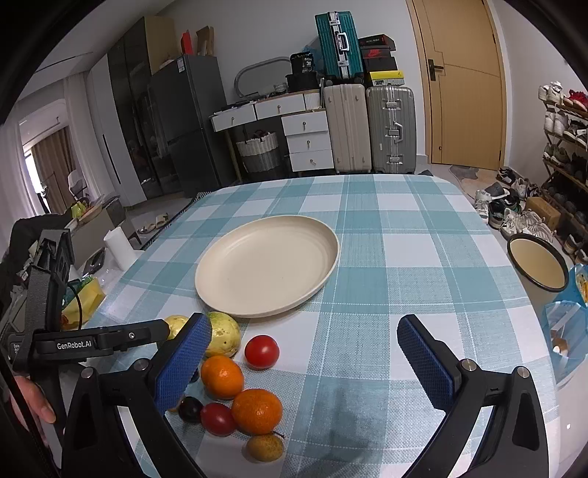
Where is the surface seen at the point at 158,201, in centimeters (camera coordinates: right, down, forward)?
(-182.9, -67.5, 235.2)

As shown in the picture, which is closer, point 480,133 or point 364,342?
point 364,342

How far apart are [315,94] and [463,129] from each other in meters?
1.425

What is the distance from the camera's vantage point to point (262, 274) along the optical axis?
29.7cm

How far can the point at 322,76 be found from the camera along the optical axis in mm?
1300

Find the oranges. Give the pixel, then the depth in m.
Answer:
(222, 377), 0.159 m

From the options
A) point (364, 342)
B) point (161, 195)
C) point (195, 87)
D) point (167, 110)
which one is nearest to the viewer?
point (364, 342)

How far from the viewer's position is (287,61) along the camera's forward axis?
1.442m

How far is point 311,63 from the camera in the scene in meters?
1.215

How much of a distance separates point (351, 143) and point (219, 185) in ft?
4.047

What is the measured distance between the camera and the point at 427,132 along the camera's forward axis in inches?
64.32

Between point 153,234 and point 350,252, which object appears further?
point 153,234

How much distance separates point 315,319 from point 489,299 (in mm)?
209

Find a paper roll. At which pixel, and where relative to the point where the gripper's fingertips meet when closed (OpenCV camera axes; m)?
(119, 246), offset (-0.561, -0.061, 0.386)

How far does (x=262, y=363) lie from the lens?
0.181 metres

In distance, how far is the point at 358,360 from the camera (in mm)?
185

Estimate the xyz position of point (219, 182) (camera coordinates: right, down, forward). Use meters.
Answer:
(-0.785, -0.674, 1.915)

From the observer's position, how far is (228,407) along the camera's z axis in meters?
0.149

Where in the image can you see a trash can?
[538,263]

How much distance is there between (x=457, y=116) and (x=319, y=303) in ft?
7.387
